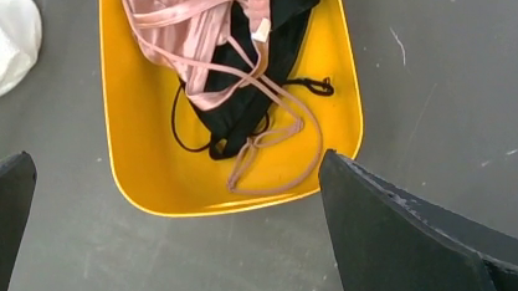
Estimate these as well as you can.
[request] After going 9.6 centimeters forward, am I still short of the yellow basket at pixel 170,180? (yes/no)
[reply] Yes.
[request] how far forward along the approach axis is the pink strappy garment at pixel 177,5 relative to the finger tips
Give it in cm.
[reply] About 28.3 centimeters.
[request] lateral offset of the yellow basket from the gripper fingers, in cm?
[reply] Left 1.3 centimeters.
